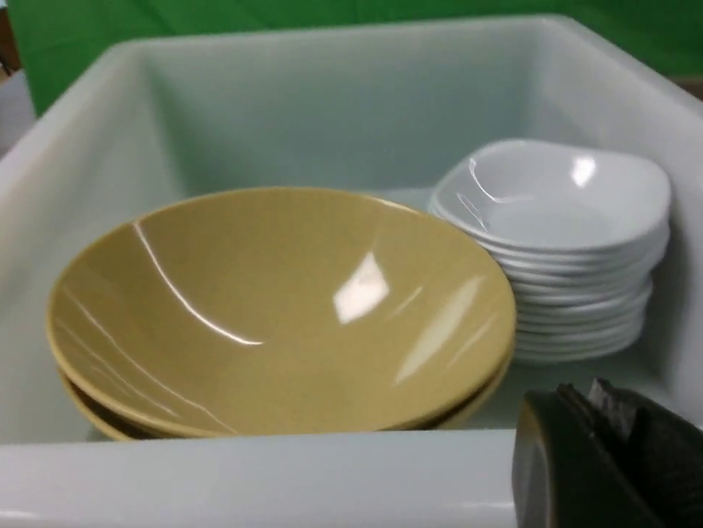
What's the camera's distance to the spot at column 129, row 28? 58.8 cm
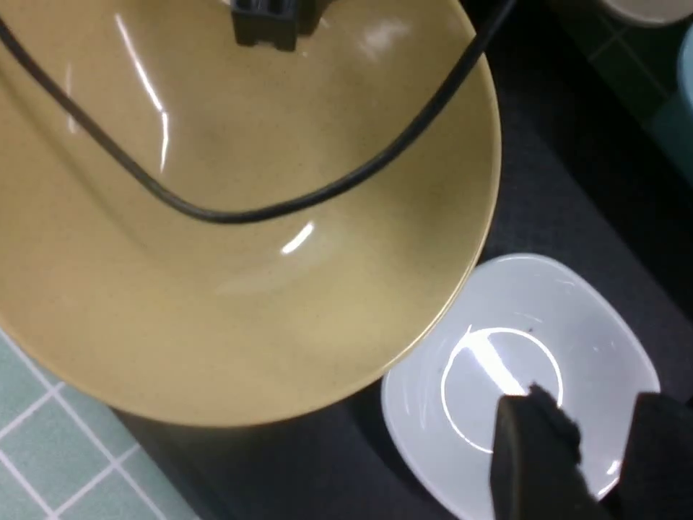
What's the camera's distance to the spot at column 628, row 317? 35.8 cm
